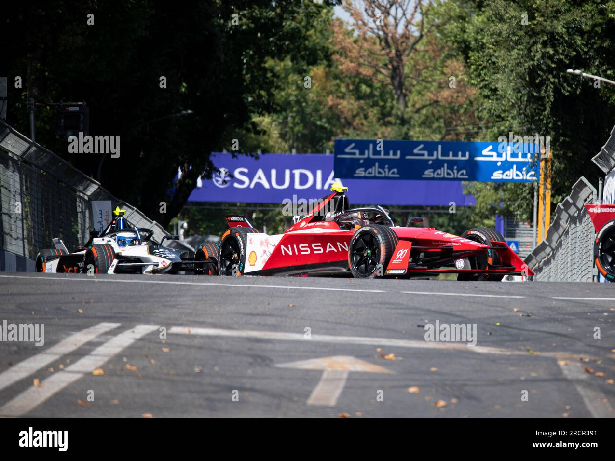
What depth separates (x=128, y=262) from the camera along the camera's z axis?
19096 mm

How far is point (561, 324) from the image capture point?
29.3 feet

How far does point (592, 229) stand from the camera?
21.1 meters

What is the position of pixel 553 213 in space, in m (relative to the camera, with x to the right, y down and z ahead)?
(11.33, -0.79, 45.34)

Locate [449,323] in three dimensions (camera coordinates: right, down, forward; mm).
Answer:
(1255, 819, 8687)

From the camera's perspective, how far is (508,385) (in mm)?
6835

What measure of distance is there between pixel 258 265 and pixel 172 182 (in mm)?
24885

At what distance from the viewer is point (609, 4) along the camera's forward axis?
3038cm

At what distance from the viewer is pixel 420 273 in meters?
14.2

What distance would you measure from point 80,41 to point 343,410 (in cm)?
1911

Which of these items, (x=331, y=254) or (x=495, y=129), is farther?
(x=495, y=129)

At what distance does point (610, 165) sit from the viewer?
21.1 m

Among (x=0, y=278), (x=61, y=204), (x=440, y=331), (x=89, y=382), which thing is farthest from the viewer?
(x=61, y=204)

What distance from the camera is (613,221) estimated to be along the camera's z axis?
13.5m

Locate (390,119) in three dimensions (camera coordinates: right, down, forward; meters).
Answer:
(6.69, -8.91, 78.93)

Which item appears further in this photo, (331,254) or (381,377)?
(331,254)

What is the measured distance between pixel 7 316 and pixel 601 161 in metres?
15.5

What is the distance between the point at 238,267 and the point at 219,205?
50.8 m

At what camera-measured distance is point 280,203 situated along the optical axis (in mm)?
52470

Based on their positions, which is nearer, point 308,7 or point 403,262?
point 403,262

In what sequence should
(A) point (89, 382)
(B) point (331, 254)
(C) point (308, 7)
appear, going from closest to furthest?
(A) point (89, 382)
(B) point (331, 254)
(C) point (308, 7)

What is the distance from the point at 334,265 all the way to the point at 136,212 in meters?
15.5

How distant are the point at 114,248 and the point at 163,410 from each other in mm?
13563
